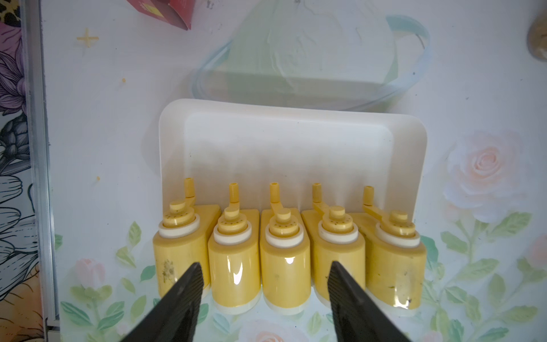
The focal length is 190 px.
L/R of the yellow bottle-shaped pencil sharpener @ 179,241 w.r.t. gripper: left
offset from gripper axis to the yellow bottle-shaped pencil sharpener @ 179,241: left: 73 millimeters; down: 37 millimeters
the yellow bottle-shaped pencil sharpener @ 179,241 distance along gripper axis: 54 millimeters
